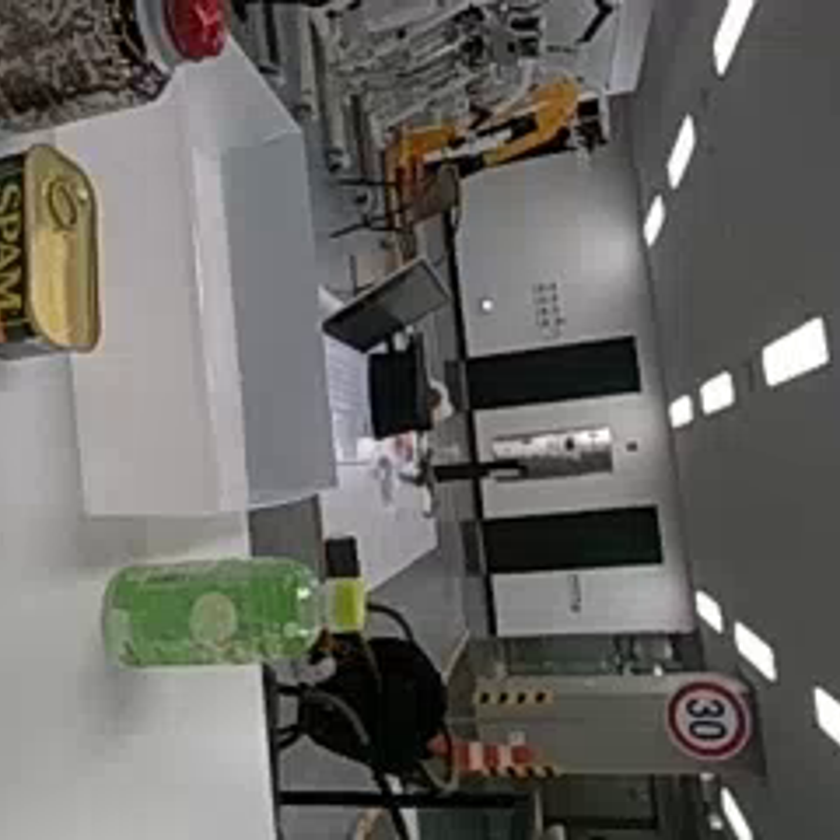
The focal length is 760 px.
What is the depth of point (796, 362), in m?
4.770
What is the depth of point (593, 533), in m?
7.872
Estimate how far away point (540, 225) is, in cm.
785.8
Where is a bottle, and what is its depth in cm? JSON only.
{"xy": [215, 610], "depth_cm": 44.5}
